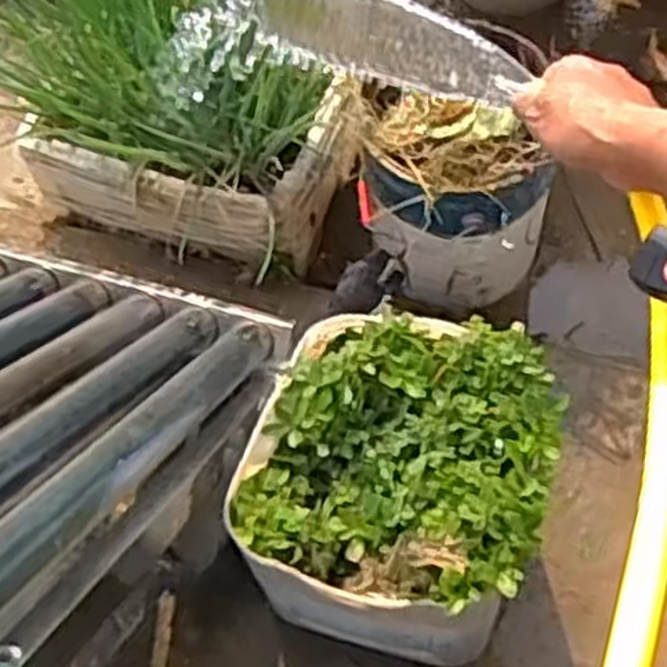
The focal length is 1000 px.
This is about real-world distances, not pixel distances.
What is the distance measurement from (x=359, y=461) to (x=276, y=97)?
0.545 metres

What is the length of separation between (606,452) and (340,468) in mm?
449

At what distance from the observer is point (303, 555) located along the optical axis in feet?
3.219

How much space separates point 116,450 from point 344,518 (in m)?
0.230

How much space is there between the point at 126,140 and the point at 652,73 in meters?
0.954

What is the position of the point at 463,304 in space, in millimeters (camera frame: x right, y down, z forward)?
(202, -46, 1541)

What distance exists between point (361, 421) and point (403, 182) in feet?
1.217

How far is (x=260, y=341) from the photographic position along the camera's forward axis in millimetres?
1305

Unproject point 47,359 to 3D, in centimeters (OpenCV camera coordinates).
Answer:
(-31.1, 2.6, 113.1)

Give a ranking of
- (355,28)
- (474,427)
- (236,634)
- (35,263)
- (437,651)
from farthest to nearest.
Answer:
(35,263), (236,634), (437,651), (474,427), (355,28)

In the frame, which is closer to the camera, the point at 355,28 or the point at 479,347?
the point at 355,28

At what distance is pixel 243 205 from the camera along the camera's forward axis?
1.381 metres

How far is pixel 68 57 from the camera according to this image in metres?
1.323

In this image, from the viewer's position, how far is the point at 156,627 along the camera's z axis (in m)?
1.267

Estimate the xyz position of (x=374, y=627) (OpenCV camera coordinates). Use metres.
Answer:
(0.045, 0.307, 1.080)

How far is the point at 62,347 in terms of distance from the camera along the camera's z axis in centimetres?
115.9

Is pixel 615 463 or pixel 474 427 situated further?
pixel 615 463

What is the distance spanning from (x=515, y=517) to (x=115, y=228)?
860 mm

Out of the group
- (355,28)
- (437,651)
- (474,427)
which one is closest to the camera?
(355,28)

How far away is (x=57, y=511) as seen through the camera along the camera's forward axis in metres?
0.880

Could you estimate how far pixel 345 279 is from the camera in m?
1.316

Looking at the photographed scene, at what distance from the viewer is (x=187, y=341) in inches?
50.27
